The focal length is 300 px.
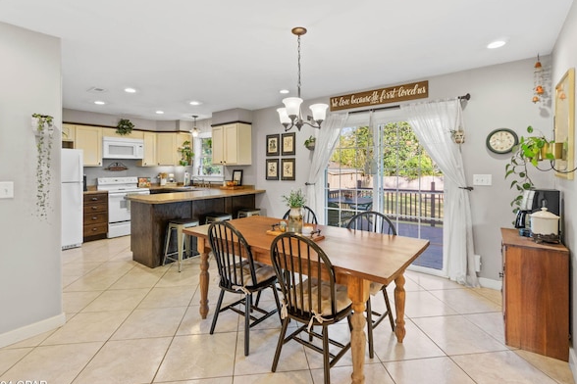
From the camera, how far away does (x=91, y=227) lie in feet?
17.9

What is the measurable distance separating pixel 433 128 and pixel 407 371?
9.02ft

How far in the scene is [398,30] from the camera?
2.52m

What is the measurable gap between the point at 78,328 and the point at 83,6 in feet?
8.29

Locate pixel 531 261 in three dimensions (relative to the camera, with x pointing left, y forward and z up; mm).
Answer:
(-1773, 2178, -505)

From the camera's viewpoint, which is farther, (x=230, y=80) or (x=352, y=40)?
(x=230, y=80)

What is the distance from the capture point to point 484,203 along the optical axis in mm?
3385

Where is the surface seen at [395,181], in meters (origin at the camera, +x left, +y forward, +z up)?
(-1.46, 4.09, 0.14)

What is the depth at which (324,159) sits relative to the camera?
4.58 metres

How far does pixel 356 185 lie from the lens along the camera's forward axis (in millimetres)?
4424

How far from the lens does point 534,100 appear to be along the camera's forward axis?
2.97 meters

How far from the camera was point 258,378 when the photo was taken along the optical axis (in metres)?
1.91

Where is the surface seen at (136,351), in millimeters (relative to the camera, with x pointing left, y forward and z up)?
(1120, 2215, -1178)

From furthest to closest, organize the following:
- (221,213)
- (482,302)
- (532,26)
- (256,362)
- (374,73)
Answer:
(221,213)
(374,73)
(482,302)
(532,26)
(256,362)

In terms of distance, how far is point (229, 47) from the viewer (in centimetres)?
287

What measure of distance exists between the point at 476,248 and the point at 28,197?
442 centimetres

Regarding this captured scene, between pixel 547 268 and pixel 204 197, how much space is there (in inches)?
151

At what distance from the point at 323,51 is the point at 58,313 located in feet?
11.1

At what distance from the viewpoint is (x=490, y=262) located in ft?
11.1

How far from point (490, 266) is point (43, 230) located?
4445 millimetres

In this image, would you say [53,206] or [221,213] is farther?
[221,213]

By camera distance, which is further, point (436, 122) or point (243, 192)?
point (243, 192)

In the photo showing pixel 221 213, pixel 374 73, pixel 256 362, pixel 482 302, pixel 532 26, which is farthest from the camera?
pixel 221 213
